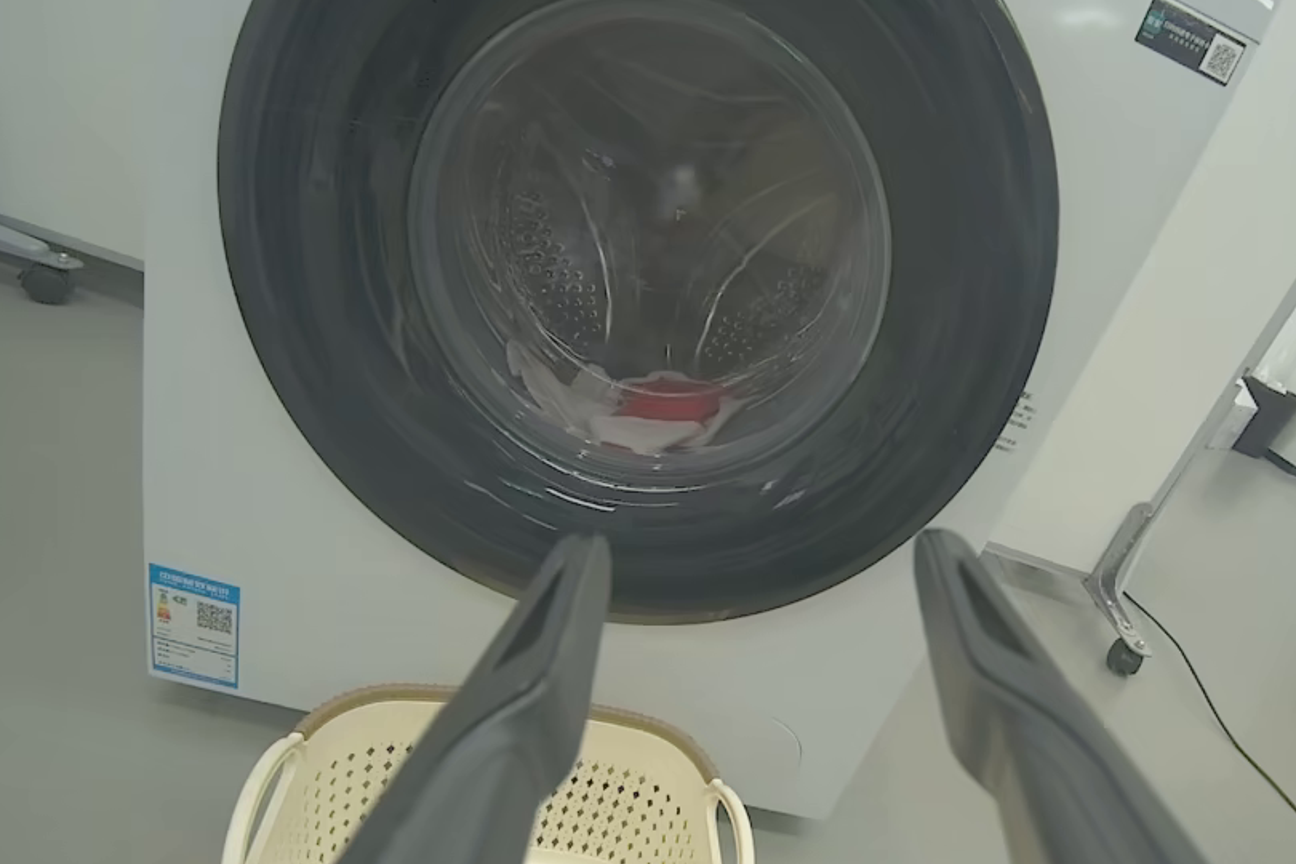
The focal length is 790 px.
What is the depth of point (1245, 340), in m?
1.150
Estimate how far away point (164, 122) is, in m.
0.420
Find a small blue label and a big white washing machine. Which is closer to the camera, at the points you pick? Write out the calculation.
Small blue label: pixel (194, 604), depth ~ 56.0 cm
Big white washing machine: pixel (677, 151), depth ~ 48.9 cm
Depths: 48.9 < 56.0
Answer: big white washing machine
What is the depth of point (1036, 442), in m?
0.529
